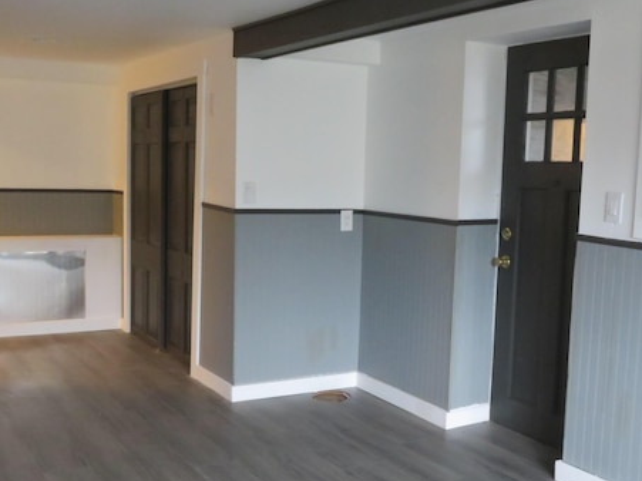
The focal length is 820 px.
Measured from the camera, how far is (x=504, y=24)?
3.90 meters

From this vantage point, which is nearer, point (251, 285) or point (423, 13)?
point (423, 13)

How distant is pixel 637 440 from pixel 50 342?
173 inches

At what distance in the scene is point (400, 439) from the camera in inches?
164

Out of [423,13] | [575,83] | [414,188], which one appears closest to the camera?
[423,13]

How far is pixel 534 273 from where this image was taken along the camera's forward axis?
162 inches

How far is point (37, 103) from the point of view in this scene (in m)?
6.62

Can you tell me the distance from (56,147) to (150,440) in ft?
11.3

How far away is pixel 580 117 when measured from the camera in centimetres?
384

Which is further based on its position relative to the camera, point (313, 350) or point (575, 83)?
point (313, 350)

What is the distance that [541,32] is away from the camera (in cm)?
379

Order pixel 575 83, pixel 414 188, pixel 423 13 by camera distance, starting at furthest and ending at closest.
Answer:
pixel 414 188, pixel 575 83, pixel 423 13

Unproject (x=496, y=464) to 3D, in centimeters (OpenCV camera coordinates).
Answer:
(83, 106, 380)

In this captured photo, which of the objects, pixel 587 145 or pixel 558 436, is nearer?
pixel 587 145

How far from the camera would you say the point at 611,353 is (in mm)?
3324

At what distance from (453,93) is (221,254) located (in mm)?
1651

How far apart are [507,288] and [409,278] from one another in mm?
584

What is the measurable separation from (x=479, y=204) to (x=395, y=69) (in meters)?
1.00

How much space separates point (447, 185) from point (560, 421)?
1.33 m

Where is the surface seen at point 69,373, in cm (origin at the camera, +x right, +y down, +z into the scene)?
(-162, 86, 526)

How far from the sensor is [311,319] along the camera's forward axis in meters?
4.93

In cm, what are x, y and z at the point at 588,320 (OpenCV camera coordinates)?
(113, 34, 342)

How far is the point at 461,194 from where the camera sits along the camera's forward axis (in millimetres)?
4223
